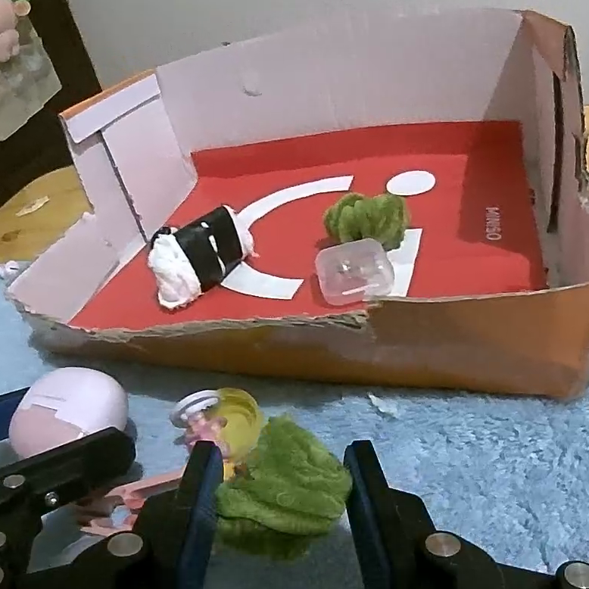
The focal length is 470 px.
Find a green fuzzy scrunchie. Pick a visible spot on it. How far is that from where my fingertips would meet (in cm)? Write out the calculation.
Where the fingertips would meet: at (283, 464), depth: about 12.9 cm
Green fuzzy scrunchie: at (356, 216), depth: about 22.8 cm
Forward = object depth - fingertip depth = 22.8 - 12.9 = 9.9 cm
Right of the fingertips: about 3.8 cm
Down from the fingertips: about -9.7 cm
Distance = sqrt(forward^2 + right^2 + down^2) = sqrt(9.9^2 + 3.8^2 + (-9.7)^2) = 14.4 cm
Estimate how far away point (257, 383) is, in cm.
19.6
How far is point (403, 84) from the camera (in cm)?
27.2
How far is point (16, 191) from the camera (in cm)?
119.1
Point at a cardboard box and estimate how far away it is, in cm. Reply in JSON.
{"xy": [478, 73], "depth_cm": 24.5}
